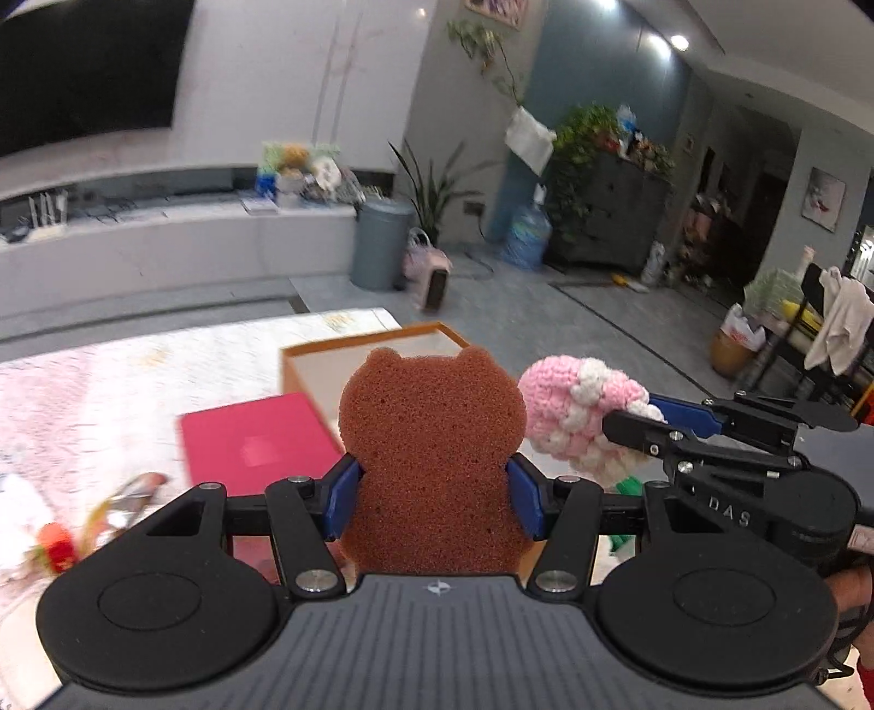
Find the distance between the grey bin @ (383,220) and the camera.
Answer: The estimated depth of the grey bin @ (383,220) from the camera is 63.6 in.
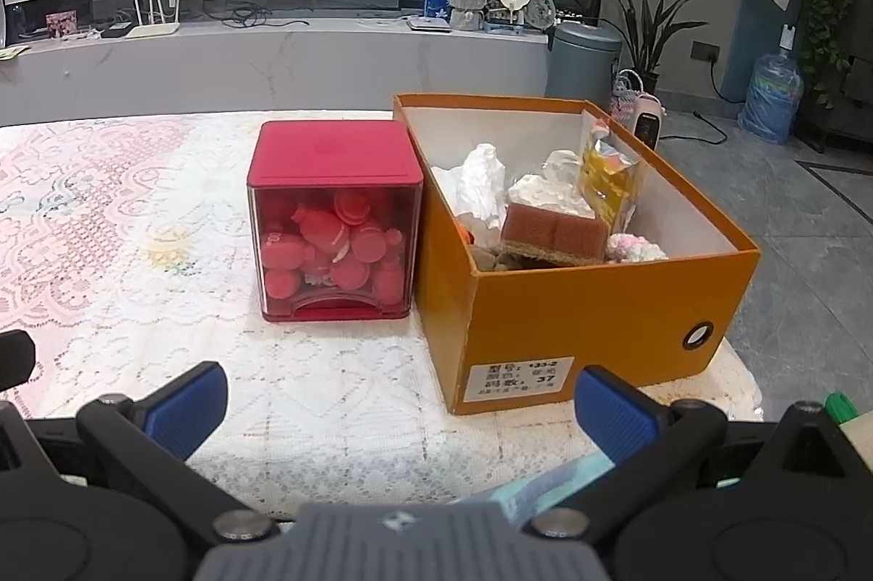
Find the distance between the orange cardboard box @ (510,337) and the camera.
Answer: The estimated depth of the orange cardboard box @ (510,337) from the camera is 11.5 in.
